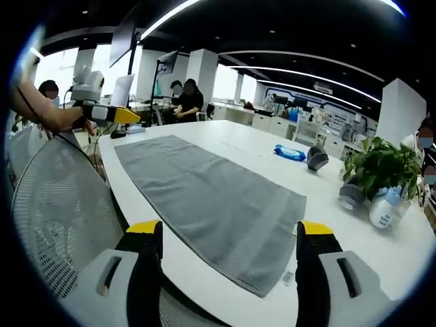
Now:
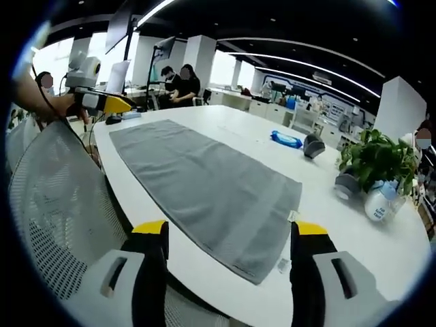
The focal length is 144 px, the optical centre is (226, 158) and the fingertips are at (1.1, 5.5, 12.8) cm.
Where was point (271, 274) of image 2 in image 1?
[276, 287]
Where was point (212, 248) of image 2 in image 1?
[217, 263]
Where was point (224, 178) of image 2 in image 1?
[228, 193]
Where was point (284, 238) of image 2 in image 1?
[289, 251]
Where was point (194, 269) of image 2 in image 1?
[199, 282]
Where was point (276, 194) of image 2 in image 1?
[280, 208]
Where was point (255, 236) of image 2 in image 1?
[260, 250]
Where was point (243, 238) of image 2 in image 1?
[248, 252]
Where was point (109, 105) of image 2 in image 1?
[119, 116]
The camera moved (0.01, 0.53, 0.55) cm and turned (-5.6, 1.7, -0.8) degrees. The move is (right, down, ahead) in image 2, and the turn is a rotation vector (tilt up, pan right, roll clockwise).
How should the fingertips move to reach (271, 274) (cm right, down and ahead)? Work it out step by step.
Same point in image 1: (276, 287)
Lens distortion: too large to triangulate
Depth ≈ 16.6 cm
Right of the camera ≈ 7.2 cm
Down from the camera ≈ 18.6 cm
From the fingertips = (right, down, depth) - fingertips = (7.2, 18.6, 16.6) - (1.1, 5.5, 12.8) = (6.1, 13.1, 3.8) cm
Would the fingertips close on that exact spot? no
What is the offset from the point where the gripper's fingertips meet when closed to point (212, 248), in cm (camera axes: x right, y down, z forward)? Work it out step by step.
Same point in image 1: (217, 263)
Lens distortion: too large to triangulate
Depth ≈ 19.9 cm
Right of the camera ≈ -2.3 cm
Down from the camera ≈ 14.7 cm
From the fingertips = (right, down, depth) - fingertips = (-2.3, 14.7, 19.9) - (1.1, 5.5, 12.8) = (-3.4, 9.2, 7.1) cm
Would the fingertips close on that exact spot? no
